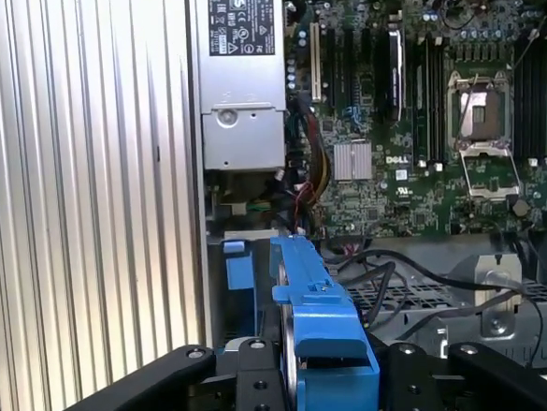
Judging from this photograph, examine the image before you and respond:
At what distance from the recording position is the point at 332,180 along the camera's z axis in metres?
0.442

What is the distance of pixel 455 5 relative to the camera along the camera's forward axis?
0.432 metres

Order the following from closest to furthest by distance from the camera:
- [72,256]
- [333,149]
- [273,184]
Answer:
[273,184], [333,149], [72,256]

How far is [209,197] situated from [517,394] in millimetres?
256

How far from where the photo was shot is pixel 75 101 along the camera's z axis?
454mm

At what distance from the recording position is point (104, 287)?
47.1 cm

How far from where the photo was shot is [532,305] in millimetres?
375

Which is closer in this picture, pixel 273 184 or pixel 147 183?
pixel 273 184

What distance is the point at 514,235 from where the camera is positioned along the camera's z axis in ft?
1.531

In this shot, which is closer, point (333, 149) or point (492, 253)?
point (333, 149)

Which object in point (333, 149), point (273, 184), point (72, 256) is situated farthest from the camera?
point (72, 256)

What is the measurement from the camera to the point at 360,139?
1.424 feet

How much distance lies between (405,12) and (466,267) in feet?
0.991

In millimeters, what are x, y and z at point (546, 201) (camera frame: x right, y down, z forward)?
(342, -5, 455)

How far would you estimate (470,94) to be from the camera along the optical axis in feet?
1.438

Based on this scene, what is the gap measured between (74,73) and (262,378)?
1.570ft

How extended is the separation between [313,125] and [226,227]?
13.8cm

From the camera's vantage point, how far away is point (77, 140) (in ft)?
1.506

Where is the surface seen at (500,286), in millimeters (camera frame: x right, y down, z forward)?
(224, 80, 359)

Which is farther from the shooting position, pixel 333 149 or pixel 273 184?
pixel 333 149

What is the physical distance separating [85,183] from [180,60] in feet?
0.636

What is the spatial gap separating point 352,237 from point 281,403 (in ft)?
1.252

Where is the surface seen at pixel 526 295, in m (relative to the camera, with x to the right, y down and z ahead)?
(0.283, 0.100, 0.405)
